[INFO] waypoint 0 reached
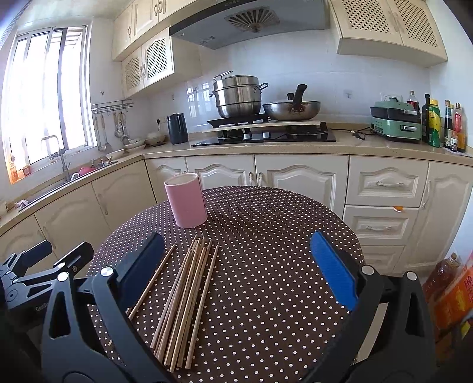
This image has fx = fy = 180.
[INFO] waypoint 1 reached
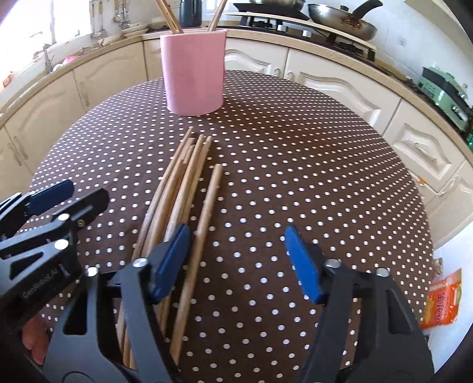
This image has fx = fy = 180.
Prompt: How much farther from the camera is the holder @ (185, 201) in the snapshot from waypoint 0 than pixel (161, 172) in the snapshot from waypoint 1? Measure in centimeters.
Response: 22.4 cm.

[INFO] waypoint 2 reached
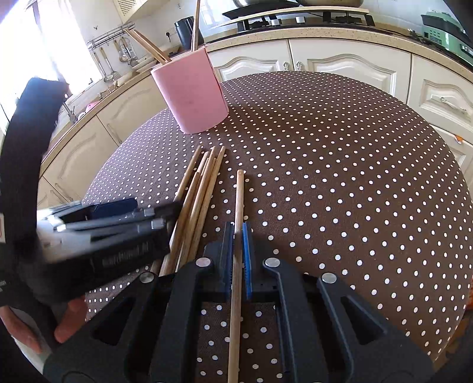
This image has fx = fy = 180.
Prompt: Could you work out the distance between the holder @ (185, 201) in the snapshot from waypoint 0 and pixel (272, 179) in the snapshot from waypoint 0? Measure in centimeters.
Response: Around 49.6 cm.

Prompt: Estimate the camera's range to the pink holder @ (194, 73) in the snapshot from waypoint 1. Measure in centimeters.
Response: Around 17.9 cm.

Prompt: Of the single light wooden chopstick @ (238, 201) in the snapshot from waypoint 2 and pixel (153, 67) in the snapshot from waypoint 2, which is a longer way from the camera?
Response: Pixel (153, 67) in the snapshot from waypoint 2.

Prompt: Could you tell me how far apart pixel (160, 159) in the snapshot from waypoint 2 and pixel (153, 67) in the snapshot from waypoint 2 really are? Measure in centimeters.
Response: Around 96.4 cm.

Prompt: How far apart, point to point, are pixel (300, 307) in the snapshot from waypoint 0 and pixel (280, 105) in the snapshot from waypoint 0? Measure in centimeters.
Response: Around 82.9 cm.

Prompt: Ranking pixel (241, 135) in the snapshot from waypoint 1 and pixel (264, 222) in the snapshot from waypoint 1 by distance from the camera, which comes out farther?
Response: Pixel (241, 135) in the snapshot from waypoint 1.

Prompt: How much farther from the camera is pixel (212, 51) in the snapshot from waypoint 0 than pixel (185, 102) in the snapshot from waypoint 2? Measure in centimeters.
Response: 100.0 cm.

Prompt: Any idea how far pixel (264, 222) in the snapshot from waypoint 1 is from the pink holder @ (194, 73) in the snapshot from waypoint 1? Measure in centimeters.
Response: Around 17.6 cm.

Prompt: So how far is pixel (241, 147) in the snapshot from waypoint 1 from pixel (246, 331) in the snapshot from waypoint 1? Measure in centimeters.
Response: Around 16.4 cm.

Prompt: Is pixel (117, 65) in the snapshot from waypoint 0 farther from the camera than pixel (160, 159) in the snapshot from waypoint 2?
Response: Yes.

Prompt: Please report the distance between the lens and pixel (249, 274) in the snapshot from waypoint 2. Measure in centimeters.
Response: Around 7.3 cm.

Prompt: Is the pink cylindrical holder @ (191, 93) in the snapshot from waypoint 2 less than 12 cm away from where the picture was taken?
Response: No.

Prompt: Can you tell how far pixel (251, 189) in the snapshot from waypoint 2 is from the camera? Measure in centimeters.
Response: Around 15.6 cm.

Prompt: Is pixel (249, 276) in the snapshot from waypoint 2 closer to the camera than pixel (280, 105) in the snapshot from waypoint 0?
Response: Yes.

